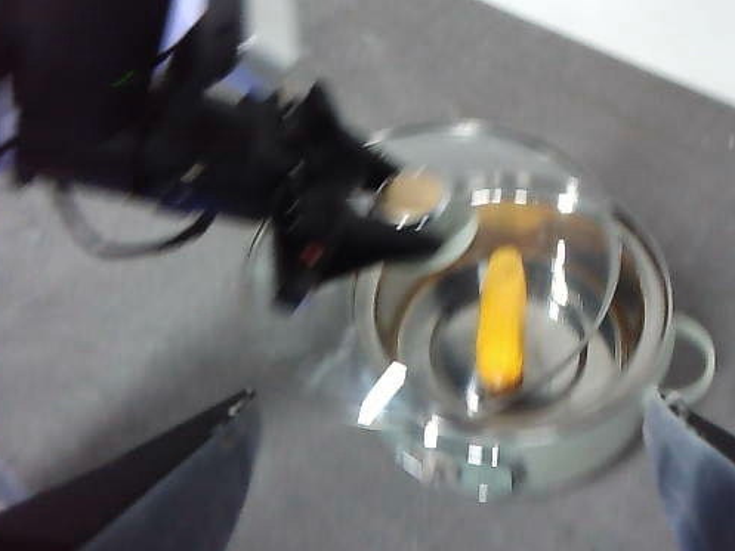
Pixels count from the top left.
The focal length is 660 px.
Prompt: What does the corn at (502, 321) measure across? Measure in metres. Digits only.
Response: 0.038

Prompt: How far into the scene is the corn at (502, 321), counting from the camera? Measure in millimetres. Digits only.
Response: 530

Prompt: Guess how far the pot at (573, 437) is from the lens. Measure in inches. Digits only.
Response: 16.9

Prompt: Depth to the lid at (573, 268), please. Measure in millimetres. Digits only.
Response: 556

